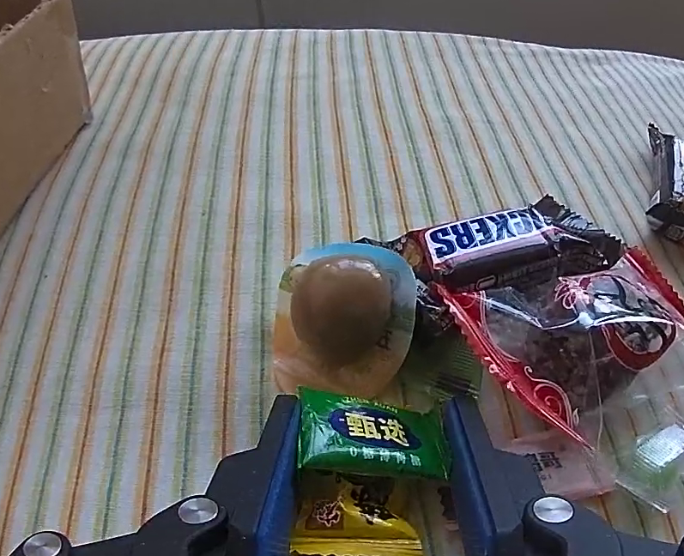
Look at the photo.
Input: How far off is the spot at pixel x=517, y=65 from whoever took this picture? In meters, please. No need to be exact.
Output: 0.26 meters
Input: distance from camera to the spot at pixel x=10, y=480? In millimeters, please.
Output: 109 millimeters
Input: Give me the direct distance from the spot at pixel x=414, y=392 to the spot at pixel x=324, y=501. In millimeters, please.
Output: 40 millimeters
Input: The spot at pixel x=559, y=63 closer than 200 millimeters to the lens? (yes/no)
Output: no
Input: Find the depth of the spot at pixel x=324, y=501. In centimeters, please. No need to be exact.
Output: 11 centimeters
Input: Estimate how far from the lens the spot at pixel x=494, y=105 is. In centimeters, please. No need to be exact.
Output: 23 centimeters
